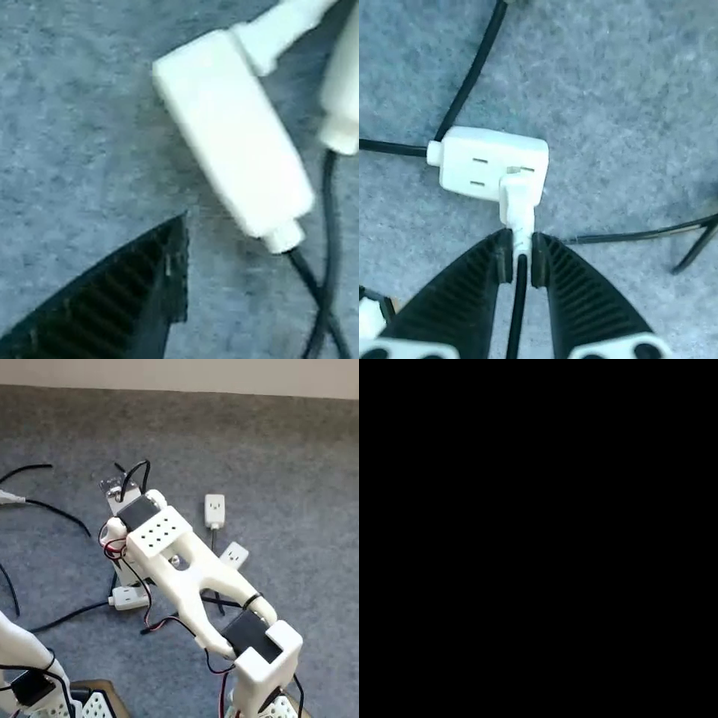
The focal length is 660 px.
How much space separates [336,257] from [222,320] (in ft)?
0.14

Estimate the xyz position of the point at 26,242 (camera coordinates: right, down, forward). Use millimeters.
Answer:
(-43, 18, 192)

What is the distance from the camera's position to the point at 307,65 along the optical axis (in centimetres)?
17.3

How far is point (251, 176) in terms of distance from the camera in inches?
5.93

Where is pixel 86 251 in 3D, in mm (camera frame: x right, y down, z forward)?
(-26, 20, 190)

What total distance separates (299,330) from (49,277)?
7.2cm

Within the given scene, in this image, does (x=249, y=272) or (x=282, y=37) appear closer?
(x=282, y=37)

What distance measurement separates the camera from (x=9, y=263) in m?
0.19

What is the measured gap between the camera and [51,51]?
0.18 meters

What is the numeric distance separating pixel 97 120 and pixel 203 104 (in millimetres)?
44

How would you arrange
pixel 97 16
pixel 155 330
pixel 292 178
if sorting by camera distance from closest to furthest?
pixel 155 330 < pixel 292 178 < pixel 97 16

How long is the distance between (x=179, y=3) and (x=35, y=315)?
0.328 ft

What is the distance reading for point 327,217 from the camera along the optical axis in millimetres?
163

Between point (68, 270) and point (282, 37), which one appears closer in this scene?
point (282, 37)

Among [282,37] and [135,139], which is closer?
[282,37]

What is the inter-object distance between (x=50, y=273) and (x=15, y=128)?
42mm

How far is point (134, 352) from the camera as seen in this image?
0.10 metres

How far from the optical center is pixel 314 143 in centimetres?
17.6

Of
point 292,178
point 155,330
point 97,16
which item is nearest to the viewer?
point 155,330

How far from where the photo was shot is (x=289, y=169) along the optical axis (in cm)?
15.1

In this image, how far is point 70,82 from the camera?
0.596 feet

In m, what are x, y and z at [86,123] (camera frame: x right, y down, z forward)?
(-0.025, -0.015, 0.183)

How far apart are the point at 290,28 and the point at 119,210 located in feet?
0.23
